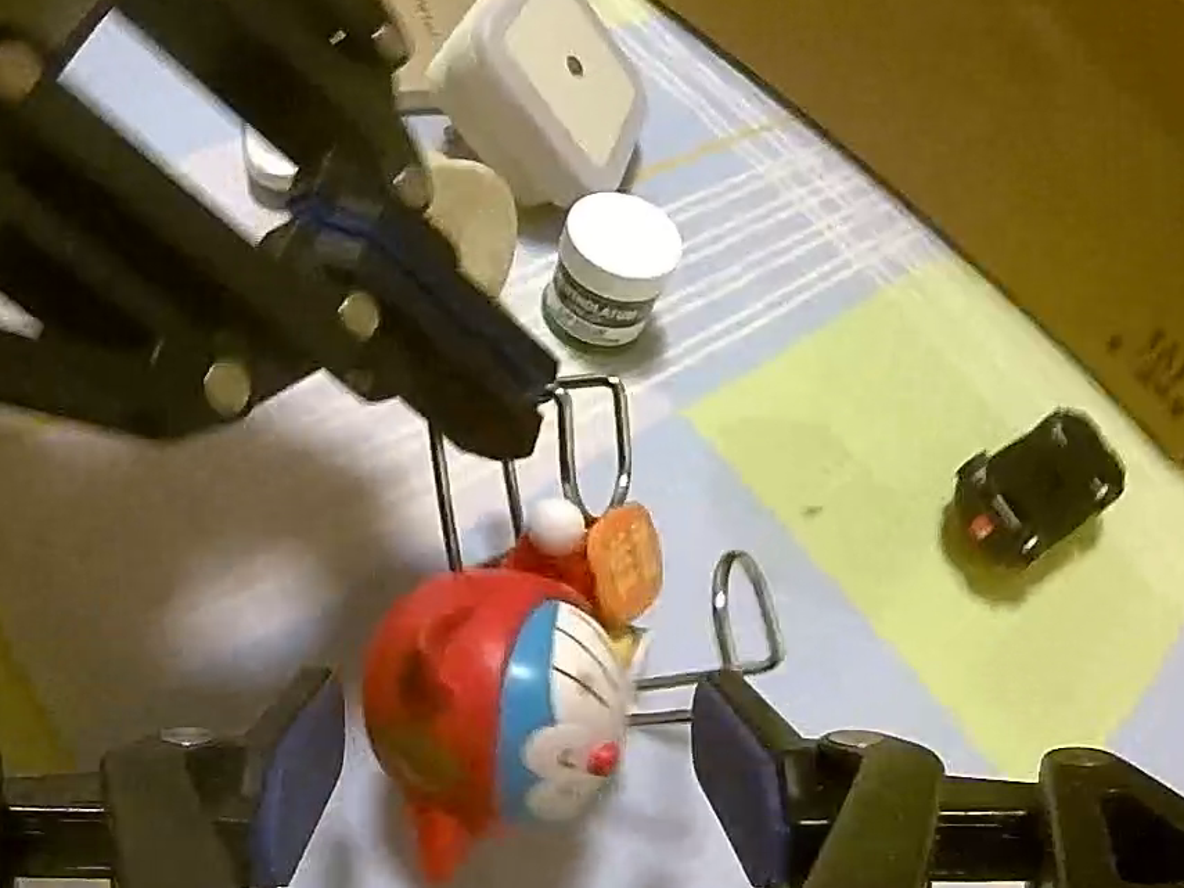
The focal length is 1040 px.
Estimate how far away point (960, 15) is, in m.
0.287
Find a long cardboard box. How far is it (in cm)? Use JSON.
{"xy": [1071, 45], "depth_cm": 26.2}
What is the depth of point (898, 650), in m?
0.245
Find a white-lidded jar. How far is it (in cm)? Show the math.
Position in the image: (616, 245)
Endpoints: (591, 347), (635, 195)
Apparent size = sqrt((635 - 591)**2 + (347 - 195)**2) = 158 px
True size ~ 4.2 cm
Distance = focal length * true size / apparent size = 1040 * 4.2 / 158 = 27.6 cm
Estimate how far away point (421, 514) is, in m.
0.240
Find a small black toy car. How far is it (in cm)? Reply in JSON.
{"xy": [1017, 502], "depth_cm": 25.4}
